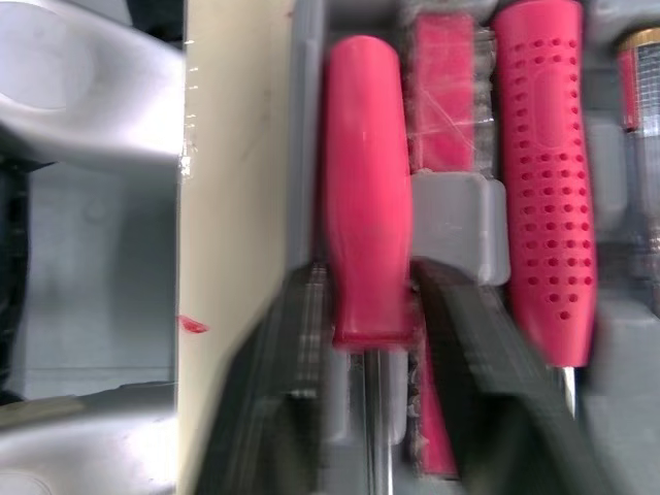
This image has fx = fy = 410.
Query: Point to a pink-handled screwdriver. If it isn't there, say "null".
Result: 364,176
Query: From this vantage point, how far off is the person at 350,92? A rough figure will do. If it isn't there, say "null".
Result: null
Query: How far into the scene is the spot at 94,121, counting from the camera? A rough figure will do.
Result: 0.22 metres
